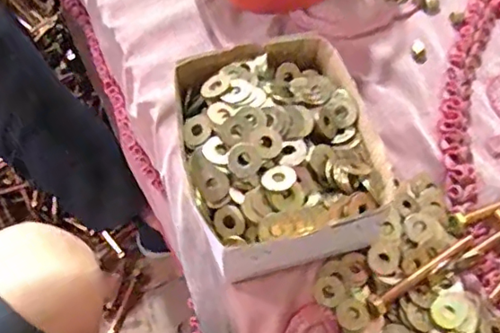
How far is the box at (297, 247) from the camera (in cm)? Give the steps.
Opposite edges: (243, 43), (304, 265)
Physical span ≈ 18.6 cm
Span in pixels = √((304 − 243)² + (265 − 43)²) = 230 px
Focal length ≈ 560 px
Distance from the camera = focal length × physical span ÷ span in pixels = 560 × 18.6 ÷ 230 = 45.3 cm
